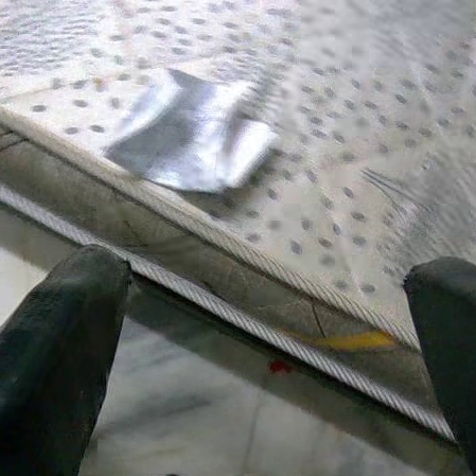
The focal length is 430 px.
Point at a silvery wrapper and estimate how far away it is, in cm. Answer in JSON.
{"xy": [188, 129], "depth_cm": 30.2}
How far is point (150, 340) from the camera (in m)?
0.68
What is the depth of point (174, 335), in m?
0.69
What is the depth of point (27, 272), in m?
0.69
